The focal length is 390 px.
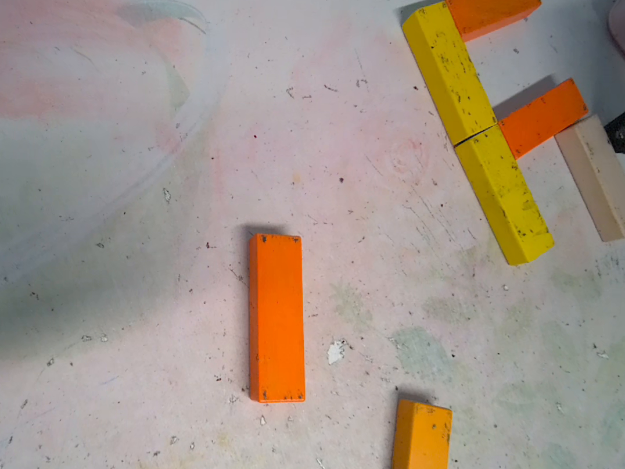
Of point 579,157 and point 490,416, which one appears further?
point 579,157

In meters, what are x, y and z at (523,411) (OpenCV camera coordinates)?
(0.140, 0.116, 0.302)

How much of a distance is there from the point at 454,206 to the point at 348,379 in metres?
0.14

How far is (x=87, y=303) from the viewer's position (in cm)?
18.3

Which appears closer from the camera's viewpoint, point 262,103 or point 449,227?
point 262,103

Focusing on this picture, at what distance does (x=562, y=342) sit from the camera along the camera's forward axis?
331 mm

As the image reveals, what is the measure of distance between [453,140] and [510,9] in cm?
10.3

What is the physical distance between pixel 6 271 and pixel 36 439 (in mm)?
82

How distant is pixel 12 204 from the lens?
176mm

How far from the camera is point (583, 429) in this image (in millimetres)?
324

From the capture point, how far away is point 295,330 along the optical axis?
0.22 meters

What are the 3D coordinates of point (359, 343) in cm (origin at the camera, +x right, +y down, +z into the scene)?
(2.8, 6.5, 25.3)

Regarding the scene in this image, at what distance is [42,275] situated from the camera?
17.5 cm

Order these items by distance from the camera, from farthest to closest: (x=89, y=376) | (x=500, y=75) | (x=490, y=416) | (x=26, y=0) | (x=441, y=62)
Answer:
1. (x=500, y=75)
2. (x=441, y=62)
3. (x=490, y=416)
4. (x=26, y=0)
5. (x=89, y=376)

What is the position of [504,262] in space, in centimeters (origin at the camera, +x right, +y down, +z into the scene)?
(13.0, 2.2, 32.1)

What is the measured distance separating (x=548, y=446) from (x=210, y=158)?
29.3 centimetres

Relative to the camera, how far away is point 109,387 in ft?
0.59

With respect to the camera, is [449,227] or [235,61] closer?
[235,61]

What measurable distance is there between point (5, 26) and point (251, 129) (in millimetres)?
147

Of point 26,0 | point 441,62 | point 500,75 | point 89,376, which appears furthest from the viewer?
point 500,75

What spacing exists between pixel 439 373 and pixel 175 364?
174mm

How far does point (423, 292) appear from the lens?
0.930 ft

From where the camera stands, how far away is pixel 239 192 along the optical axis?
0.24 meters
